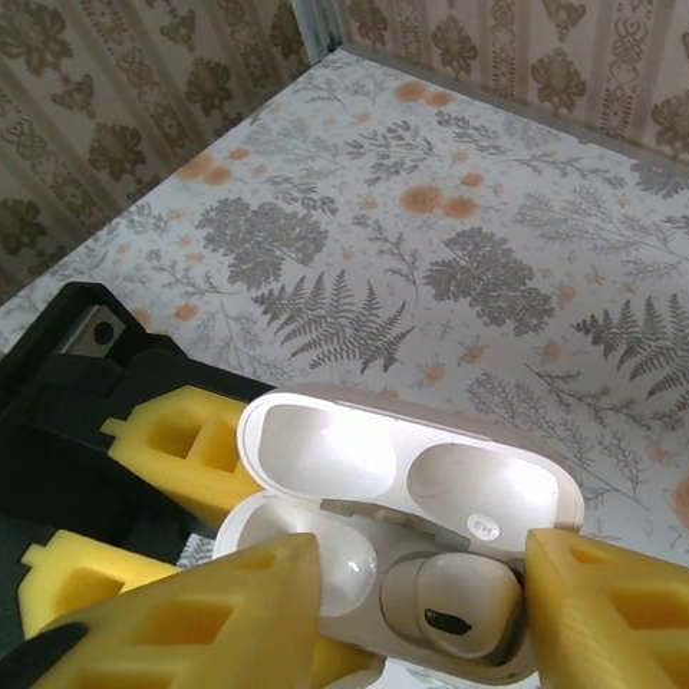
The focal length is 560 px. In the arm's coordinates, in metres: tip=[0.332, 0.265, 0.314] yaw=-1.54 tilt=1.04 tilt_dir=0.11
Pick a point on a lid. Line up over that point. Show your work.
Lid: at (412, 481)
Where the gripper would land: (423, 557)
Error right in the picture: about -0.001 m
Error up in the picture: about 0.010 m
Picture right, in the arm's axes = (cos(yaw), sin(yaw)) = (cos(-1.54), sin(-1.54)) = (0.031, -1.000)
Picture up, in the arm's axes = (-sin(yaw), cos(yaw)) = (1.000, 0.031)
Move = error right * picture right + error up * picture up = -0.001 * (0.031, -1.000) + 0.010 * (1.000, 0.031) = (0.010, 0.001) m
Goal = tip + move = (0.332, 0.265) + (0.010, 0.001) = (0.342, 0.266) m
Distance to move = sqrt(0.010^2 + 0.001^2) = 0.010 m
Lined up before moving (within 0.02 m)? 0.010 < 0.02, so yes
